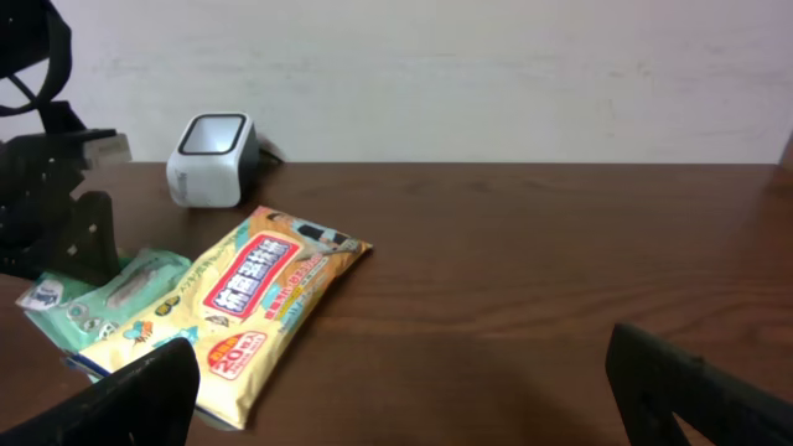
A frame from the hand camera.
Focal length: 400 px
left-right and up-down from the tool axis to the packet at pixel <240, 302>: 11.4 centimeters left, then 10.8 centimeters down
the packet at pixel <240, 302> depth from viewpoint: 29.9 centimeters
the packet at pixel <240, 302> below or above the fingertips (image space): above
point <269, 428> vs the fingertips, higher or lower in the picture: lower
